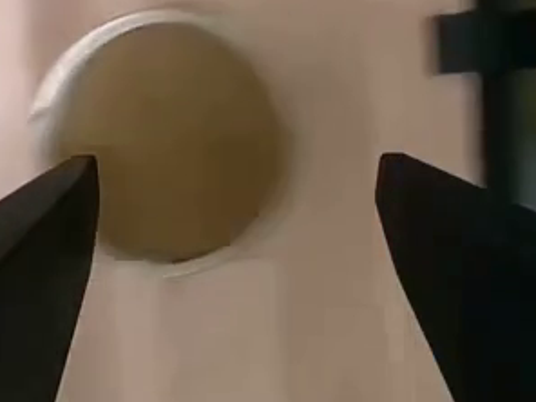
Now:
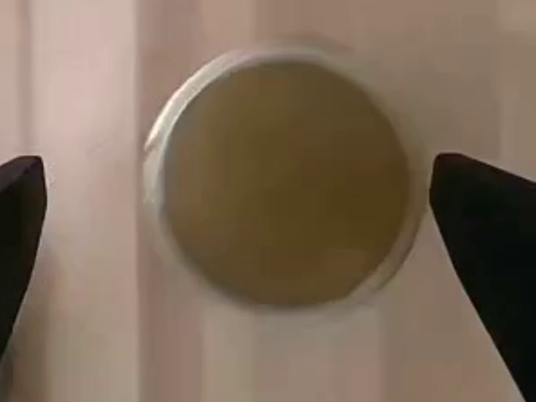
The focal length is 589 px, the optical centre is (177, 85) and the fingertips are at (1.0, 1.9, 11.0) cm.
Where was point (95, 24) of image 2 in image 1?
out of view
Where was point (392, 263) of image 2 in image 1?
[271, 208]
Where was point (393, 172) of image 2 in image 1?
[268, 127]
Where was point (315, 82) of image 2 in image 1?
[195, 43]
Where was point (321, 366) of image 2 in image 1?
[218, 310]
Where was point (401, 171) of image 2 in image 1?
[273, 124]
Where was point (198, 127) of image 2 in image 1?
[86, 93]
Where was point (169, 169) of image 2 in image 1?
[61, 135]
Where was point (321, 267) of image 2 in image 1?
[211, 218]
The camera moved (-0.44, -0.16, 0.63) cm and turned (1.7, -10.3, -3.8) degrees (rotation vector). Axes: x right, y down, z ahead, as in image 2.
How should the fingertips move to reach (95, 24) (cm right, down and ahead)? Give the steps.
Same point in image 1: out of view, so can't triangulate
Depth by eye ≈ 23.2 cm
Right of the camera = (x - centre x) * depth / focal length = (95 - 177) * 23.2 / 589 = -3.2 cm
Down from the camera = (y - centre y) * depth / focal length = (24 - 85) * 23.2 / 589 = -2.4 cm
Offset = (right, down, depth) - fingertips = (-3.2, -2.4, 23.2) - (1.0, 1.9, 11.0) = (-4.2, -4.3, 12.2) cm
If I closed now, would that point be between the fingertips? no
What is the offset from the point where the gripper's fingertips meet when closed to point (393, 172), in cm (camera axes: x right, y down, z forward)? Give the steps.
Same point in image 1: (268, 127)
Lens distortion: too large to triangulate
Depth by eye ≈ 11.5 cm
Right of the camera = (x - centre x) * depth / focal length = (393 - 177) * 11.5 / 589 = 4.2 cm
Down from the camera = (y - centre y) * depth / focal length = (172 - 85) * 11.5 / 589 = 1.7 cm
Offset = (right, down, depth) - fingertips = (4.2, 1.7, 11.5) - (1.0, 1.9, 11.0) = (3.2, -0.2, 0.5) cm
If I closed now, would that point be between the fingertips? maybe
